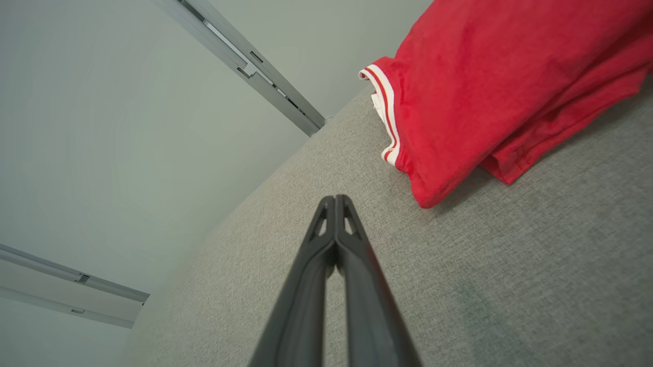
**Question:** how far the point at <377, 215> from the point at <264, 267>
[centimetres] Tell me briefly.
**Answer:** My estimate is 15.9 centimetres.

**Question:** Which is further into the scene, the point at <264, 267> or the point at <495, 194>? Tell me briefly.
**Answer:** the point at <264, 267>

**Question:** How far is the point at <328, 186> from where the picture was taken, in centimetres? Tell me briefly.
**Answer:** Approximately 29.5 centimetres.

